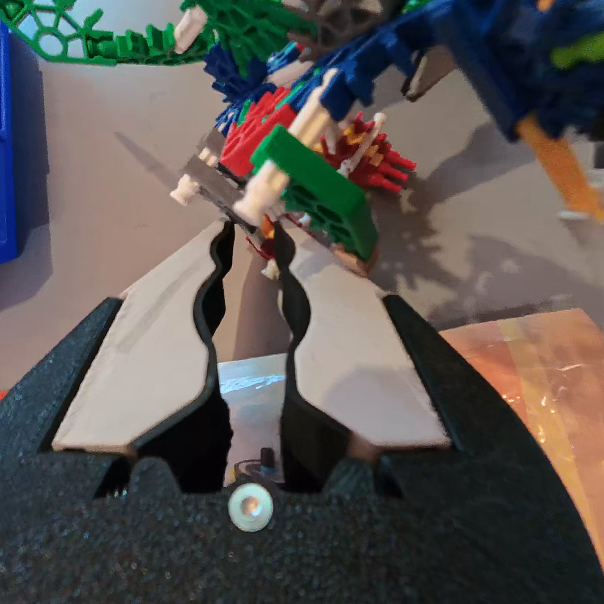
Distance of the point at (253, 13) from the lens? 8.0 cm
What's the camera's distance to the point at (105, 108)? 20.6 cm
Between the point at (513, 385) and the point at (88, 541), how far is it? 13.8 cm
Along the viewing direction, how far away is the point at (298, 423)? 7.5 cm
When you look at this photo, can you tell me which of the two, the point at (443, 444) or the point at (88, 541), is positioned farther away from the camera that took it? the point at (443, 444)
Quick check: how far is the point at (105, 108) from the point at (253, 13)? 17.3 cm
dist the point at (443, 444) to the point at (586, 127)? 5.9 cm
